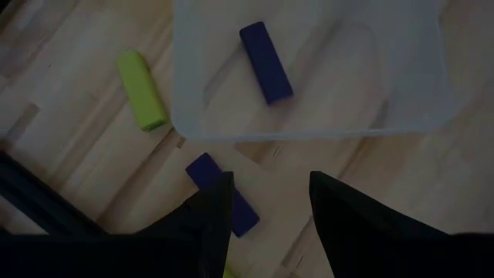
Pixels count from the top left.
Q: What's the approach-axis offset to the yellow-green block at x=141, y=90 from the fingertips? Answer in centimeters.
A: The approach-axis offset between the TCP and the yellow-green block at x=141, y=90 is 13.6 cm.
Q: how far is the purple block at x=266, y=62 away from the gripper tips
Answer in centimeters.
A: The separation between the fingertips and the purple block at x=266, y=62 measures 14.8 cm.
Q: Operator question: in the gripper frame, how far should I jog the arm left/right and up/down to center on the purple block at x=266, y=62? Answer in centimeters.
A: In the gripper's own frame, pointing the fingers straight at the purple block at x=266, y=62 calls for a shift of 0.6 cm right and 4.5 cm up.
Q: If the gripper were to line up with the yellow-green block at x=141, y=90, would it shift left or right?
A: To line up with the yellow-green block at x=141, y=90, the gripper must shift left.
